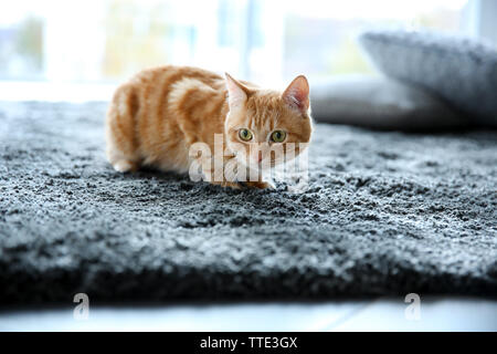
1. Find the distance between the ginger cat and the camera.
0.979 m
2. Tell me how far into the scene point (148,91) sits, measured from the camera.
1.046 m
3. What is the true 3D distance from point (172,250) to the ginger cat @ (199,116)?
0.292 m
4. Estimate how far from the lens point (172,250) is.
0.728 m
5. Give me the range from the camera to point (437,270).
0.729 m
